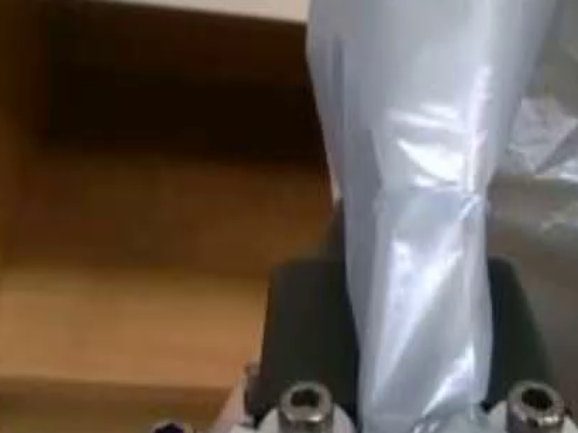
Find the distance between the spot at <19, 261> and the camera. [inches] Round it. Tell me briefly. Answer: Maybe 20 inches.
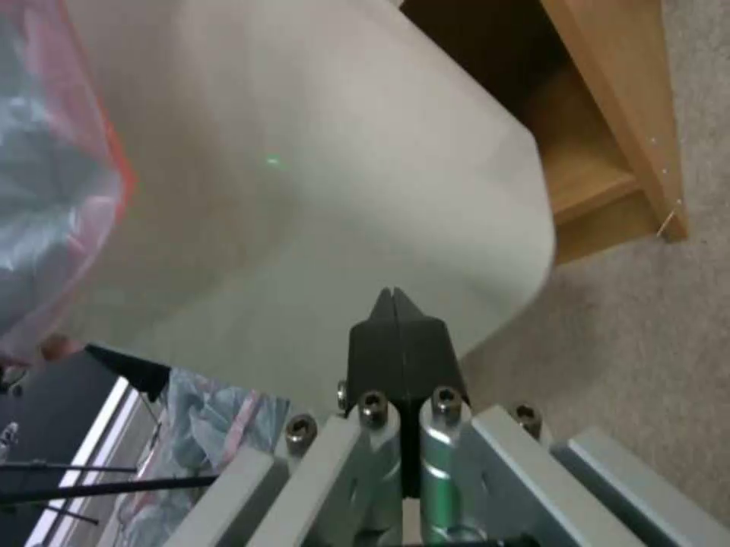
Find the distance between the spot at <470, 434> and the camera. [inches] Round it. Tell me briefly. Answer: Maybe 3 inches.
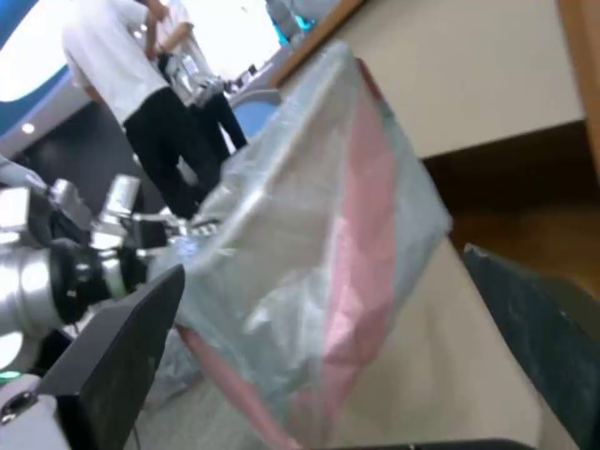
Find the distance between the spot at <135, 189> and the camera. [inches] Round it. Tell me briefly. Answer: Maybe 14 inches.
